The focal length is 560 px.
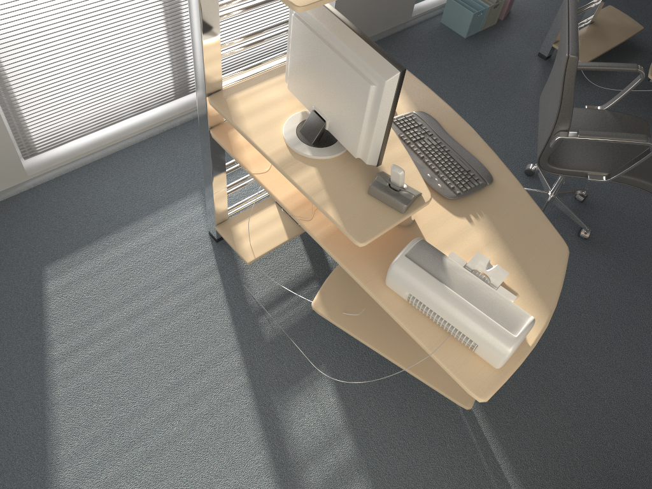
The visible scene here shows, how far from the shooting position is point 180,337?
243 cm

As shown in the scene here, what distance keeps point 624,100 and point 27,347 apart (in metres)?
3.88

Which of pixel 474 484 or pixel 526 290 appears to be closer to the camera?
pixel 526 290

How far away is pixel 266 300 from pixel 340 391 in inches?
21.4

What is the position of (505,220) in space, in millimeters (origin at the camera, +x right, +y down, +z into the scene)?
(652, -87, 2055)

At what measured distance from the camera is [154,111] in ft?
10.5

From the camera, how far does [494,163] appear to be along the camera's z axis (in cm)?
224

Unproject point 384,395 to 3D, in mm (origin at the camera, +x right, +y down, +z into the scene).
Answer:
(245, 636, 2375)

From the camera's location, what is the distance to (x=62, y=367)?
230cm

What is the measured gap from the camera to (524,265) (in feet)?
6.36

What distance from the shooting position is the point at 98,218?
277cm

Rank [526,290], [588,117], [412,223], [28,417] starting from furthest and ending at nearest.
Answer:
[588,117]
[28,417]
[412,223]
[526,290]

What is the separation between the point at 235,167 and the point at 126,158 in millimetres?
857

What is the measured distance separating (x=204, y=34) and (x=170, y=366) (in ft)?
4.33

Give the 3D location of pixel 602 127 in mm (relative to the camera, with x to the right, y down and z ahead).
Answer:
(1355, -574, 2773)

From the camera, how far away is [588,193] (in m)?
3.26

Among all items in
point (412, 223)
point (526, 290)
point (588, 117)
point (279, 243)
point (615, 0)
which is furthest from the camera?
point (615, 0)

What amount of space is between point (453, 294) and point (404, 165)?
0.52 meters

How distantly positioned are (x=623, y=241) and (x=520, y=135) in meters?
0.90

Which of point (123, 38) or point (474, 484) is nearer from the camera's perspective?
point (474, 484)

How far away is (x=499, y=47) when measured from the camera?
4088 millimetres

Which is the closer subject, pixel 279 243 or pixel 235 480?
pixel 235 480

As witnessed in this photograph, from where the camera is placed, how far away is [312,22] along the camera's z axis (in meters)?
1.76
